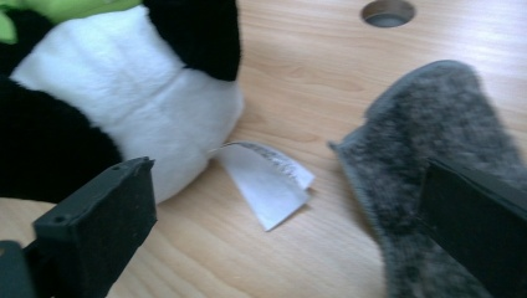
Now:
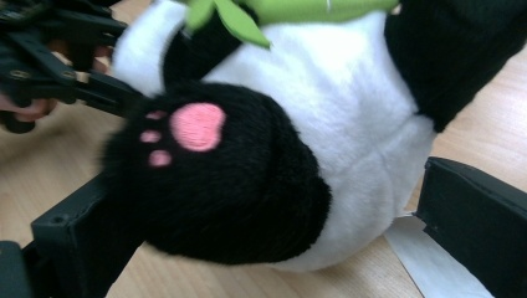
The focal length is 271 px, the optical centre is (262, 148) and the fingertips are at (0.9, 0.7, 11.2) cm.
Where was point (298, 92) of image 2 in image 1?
[67, 70]
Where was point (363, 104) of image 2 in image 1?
[126, 69]
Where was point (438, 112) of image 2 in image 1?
[200, 63]
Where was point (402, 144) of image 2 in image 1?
[175, 93]
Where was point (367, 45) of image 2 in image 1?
[134, 24]
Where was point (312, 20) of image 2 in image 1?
[98, 12]
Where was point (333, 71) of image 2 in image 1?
[94, 49]
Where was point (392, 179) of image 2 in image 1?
[176, 121]
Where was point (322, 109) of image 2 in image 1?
[88, 79]
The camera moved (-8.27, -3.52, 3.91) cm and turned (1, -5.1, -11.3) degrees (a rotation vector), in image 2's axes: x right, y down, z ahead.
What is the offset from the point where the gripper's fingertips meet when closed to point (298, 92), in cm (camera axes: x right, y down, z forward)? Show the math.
Match in image 1: (67, 70)
Lens distortion: small
Without the rotation = (67, 70) rotated by (-1, 5.1, 11.3) degrees = (119, 47)
Parallax in x = 119 - 298 = -179 px
Pixels from centre = 119 - 262 = -143 px
Depth = (focal length · move right - pixels from centre · move ahead) / parallax = (271 · (-8.27) - (-143) · 3.91) / (-179) = (-2241.17 - (-559.13)) / (-179) = -1682.04 / (-179) = 9.4 cm
Right of the camera = (x - centre x) · depth / focal length = (298 - 262) · 9.4 / 271 = 1.2 cm
Down from the camera = (y - centre y) · depth / focal length = (92 - 148) · 9.4 / 271 = -1.9 cm
Offset = (right, down, depth) - fingertips = (1.2, -1.9, 9.4) - (0.9, 0.7, 11.2) = (0.3, -2.6, -1.8) cm
Would closing now pinch that exact spot? no
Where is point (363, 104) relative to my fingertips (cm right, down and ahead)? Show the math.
Match in image 1: (126, 69)
Lens distortion: small
Without the rotation = (126, 69) rotated by (-1, 5.1, 11.3) degrees = (172, 55)
Parallax in x = 172 - 363 = -191 px
Pixels from centre = 172 - 262 = -90 px
Depth = (focal length · move right - pixels from centre · move ahead) / parallax = (271 · (-8.27) - (-90) · 3.91) / (-191) = (-2241.17 - (-351.9)) / (-191) = -1889.27 / (-191) = 9.9 cm
Right of the camera = (x - centre x) · depth / focal length = (363 - 262) · 9.9 / 271 = 3.7 cm
Down from the camera = (y - centre y) · depth / focal length = (104 - 148) · 9.9 / 271 = -1.6 cm
Offset = (right, down, depth) - fingertips = (3.7, -1.6, 9.9) - (0.9, 0.7, 11.2) = (2.8, -2.3, -1.3) cm
Would closing now pinch that exact spot? no
